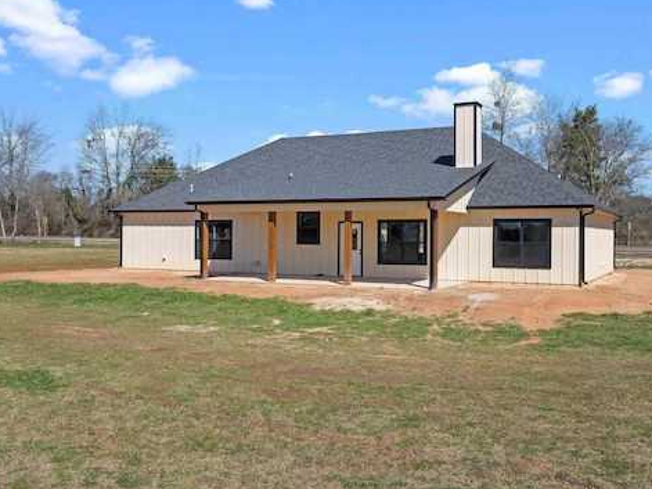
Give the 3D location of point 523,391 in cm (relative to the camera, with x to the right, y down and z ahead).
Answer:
(225, 167, 721)

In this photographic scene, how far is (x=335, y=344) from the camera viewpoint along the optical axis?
35.0 feet

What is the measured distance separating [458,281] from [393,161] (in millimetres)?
5154

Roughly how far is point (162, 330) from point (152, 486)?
791cm

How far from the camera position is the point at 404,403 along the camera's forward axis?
6.63 metres

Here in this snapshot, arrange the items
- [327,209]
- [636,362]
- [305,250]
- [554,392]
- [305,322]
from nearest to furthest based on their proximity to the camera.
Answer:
[554,392] → [636,362] → [305,322] → [327,209] → [305,250]

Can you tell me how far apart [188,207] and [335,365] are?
17.2 meters

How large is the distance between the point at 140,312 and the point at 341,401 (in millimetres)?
9130

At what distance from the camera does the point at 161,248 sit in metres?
26.1

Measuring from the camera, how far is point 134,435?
558 cm

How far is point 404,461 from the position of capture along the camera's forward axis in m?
4.92

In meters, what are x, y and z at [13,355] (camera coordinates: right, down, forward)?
(-4.48, 1.59, 9.24)

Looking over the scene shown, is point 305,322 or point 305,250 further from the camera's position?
point 305,250

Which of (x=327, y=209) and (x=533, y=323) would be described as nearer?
(x=533, y=323)

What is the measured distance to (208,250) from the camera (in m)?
22.2

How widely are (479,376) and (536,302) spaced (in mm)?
7404

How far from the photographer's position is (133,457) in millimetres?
5026

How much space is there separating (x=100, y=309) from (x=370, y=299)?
642cm

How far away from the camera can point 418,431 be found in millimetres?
5685

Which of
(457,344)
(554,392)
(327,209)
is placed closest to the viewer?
(554,392)

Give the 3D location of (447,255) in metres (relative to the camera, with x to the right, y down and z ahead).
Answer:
(3.90, 0.36, 20.40)

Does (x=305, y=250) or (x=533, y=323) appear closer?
(x=533, y=323)

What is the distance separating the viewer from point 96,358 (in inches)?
357
